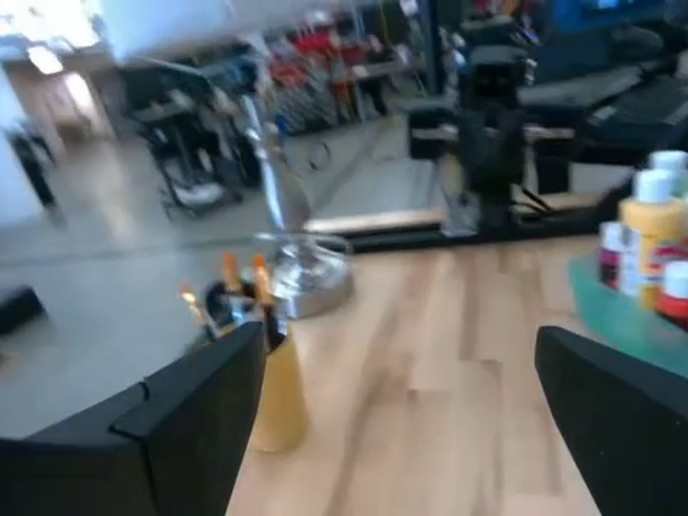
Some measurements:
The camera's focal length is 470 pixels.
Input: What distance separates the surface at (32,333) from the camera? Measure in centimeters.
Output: 289.2 cm
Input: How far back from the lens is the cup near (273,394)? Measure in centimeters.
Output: 39.3 cm
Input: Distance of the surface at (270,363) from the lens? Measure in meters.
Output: 0.378 m
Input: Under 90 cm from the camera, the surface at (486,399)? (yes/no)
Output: yes
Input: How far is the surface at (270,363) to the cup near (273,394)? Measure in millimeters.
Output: 34 mm
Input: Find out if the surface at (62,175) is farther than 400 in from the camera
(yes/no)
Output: no
